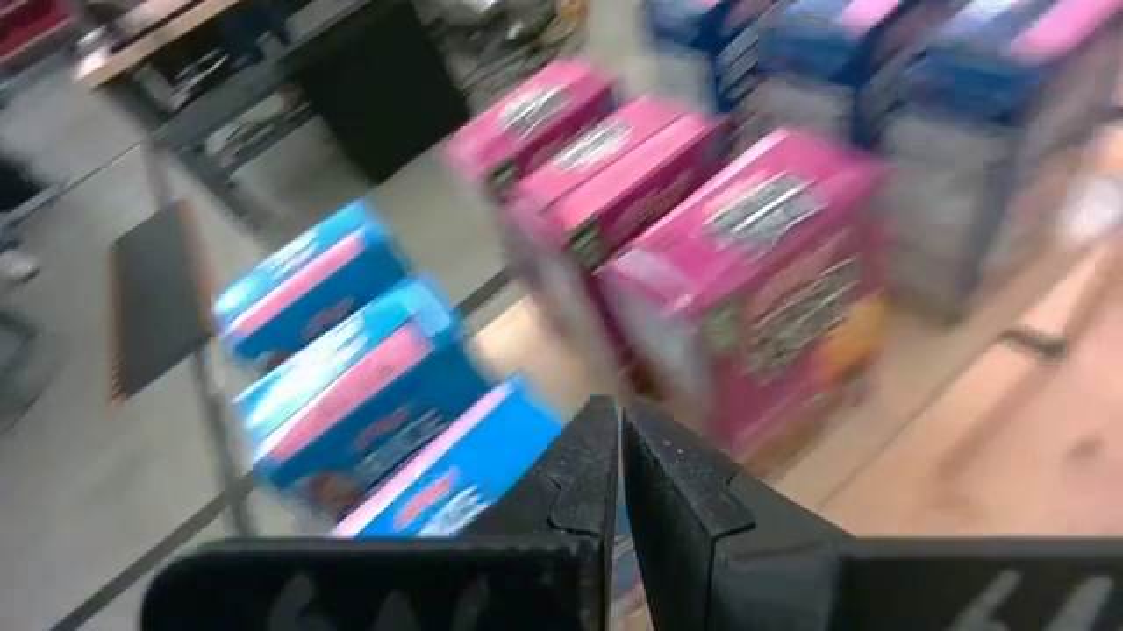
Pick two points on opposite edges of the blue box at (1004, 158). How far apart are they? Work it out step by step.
True size ≈ 6.8 cm
Endpoints: (890, 158), (1080, 158)
Apparent size = 1080 - 890 = 190 px
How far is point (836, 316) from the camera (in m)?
0.187
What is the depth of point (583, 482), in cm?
7.0
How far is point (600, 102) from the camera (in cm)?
23.6
